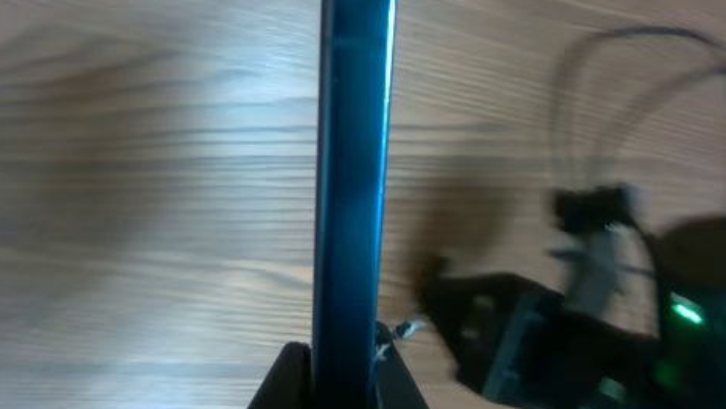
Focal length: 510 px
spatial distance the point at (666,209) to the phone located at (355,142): 47.3 cm.
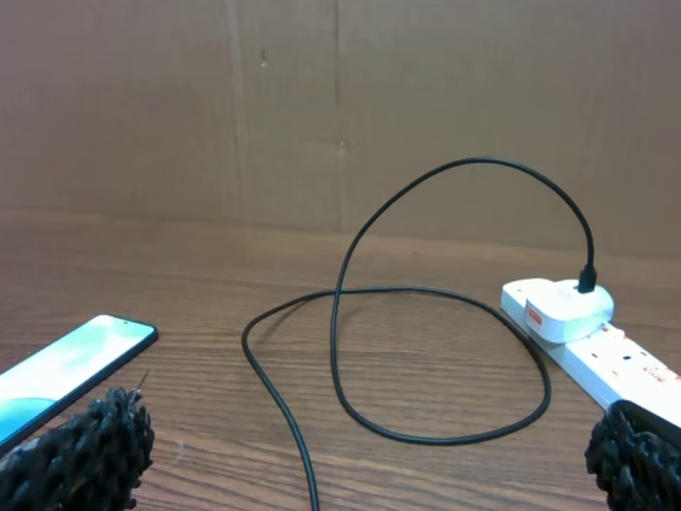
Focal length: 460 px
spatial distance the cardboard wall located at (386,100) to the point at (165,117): 31.4 cm.
